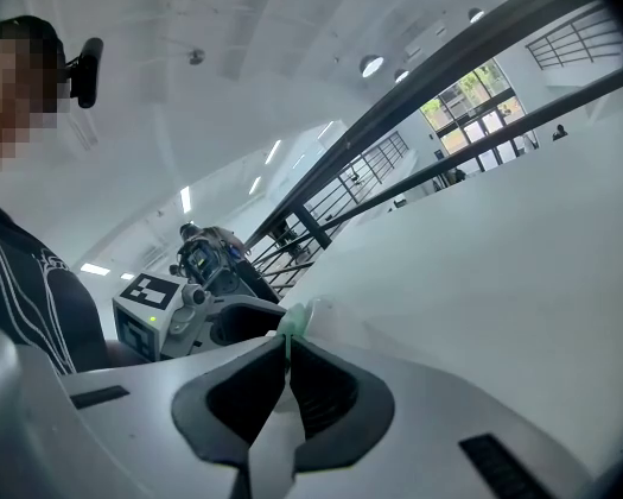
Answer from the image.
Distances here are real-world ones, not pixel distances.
<question>How far is it from the point at (385,113) over to the point at (389,296)?</question>
<answer>0.41m</answer>
<question>Depth to the point at (159,153), please.</question>
<answer>1.65m</answer>
<question>From this vantage point, how far off is the point at (131,253)?</question>
<answer>3.21m</answer>
<question>Please identify which of the point at (389,296) and the point at (392,343) is nearest the camera.</question>
<answer>The point at (392,343)</answer>
<question>Find the distance between the point at (173,228) and the camera.</question>
<answer>3.79m</answer>
<question>What's the camera depth reading for the point at (216,144)?</question>
<answer>2.14m</answer>
<question>What's the depth of the point at (385,113) in this frame?</question>
<answer>0.36m</answer>
